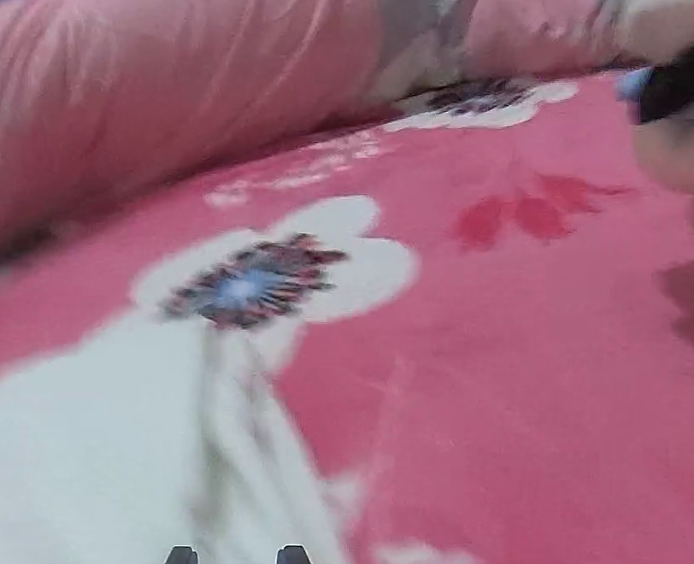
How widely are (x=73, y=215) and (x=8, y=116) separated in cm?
15.9

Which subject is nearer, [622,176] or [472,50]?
[622,176]

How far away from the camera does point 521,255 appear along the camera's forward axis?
14.94 inches

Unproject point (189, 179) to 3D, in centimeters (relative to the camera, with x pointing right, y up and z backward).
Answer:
(-16.7, 11.4, -67.6)

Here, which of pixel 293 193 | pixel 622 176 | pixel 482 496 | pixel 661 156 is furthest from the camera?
pixel 293 193

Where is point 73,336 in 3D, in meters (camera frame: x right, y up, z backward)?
(-0.204, -0.036, -0.446)

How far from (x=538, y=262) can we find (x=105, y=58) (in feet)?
1.464

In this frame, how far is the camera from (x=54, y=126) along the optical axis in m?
0.587

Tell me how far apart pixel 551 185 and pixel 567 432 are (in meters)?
0.268

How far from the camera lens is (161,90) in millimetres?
601

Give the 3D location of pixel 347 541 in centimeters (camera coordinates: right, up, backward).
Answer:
(0.2, -9.0, -21.1)

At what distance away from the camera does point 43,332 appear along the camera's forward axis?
18.54 inches

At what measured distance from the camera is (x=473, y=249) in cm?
40.1

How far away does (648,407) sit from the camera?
239 millimetres

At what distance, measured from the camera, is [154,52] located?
22.87 inches

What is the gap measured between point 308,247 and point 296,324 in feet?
0.333

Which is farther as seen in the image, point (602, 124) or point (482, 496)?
point (602, 124)

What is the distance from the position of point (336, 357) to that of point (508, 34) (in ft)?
1.778

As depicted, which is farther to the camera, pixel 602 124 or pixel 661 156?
pixel 602 124

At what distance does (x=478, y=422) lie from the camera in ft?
0.838

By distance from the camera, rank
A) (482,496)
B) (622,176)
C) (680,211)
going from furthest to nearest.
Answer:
(622,176) > (680,211) > (482,496)

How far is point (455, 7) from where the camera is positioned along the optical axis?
0.685 m

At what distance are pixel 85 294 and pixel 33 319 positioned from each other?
0.051 meters
